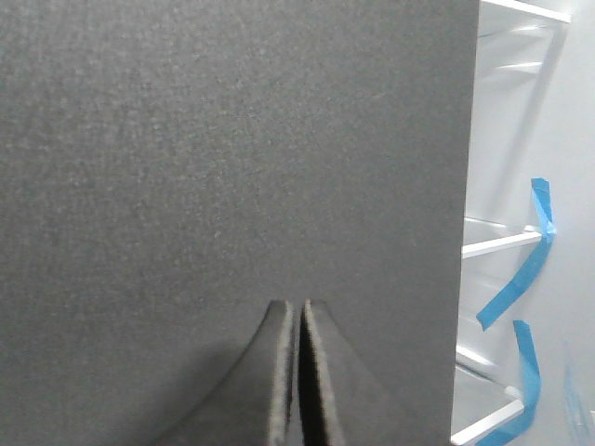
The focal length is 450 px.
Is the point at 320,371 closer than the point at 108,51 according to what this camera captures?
Yes

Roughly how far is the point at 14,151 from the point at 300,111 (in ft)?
0.326

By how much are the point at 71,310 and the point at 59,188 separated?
0.128 feet

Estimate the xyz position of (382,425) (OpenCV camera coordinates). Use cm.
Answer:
(1.2, 3.2, 6.6)

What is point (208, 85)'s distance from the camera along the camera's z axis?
16.2 cm

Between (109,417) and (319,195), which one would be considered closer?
(109,417)

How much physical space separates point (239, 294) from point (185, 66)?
86 mm

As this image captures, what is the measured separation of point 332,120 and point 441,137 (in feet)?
0.234

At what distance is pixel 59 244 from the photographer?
0.463 ft

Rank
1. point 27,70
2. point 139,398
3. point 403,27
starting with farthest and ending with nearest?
point 403,27 → point 139,398 → point 27,70

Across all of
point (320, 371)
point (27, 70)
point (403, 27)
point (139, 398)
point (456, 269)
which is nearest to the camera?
point (320, 371)

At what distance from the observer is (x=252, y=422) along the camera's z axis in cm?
6.5

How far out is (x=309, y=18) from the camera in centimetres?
17.9

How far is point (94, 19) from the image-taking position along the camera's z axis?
0.458 ft

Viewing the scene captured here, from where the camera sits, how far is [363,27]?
0.193 m

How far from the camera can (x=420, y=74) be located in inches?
8.54

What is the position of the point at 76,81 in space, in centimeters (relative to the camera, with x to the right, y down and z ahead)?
(-6.7, -3.7, 13.9)

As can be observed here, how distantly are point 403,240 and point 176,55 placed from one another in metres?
0.139

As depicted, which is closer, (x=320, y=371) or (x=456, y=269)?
(x=320, y=371)

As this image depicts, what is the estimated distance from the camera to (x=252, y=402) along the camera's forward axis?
71 mm

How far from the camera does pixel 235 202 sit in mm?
170

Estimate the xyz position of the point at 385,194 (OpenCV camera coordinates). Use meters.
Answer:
(0.042, -0.004, 0.217)
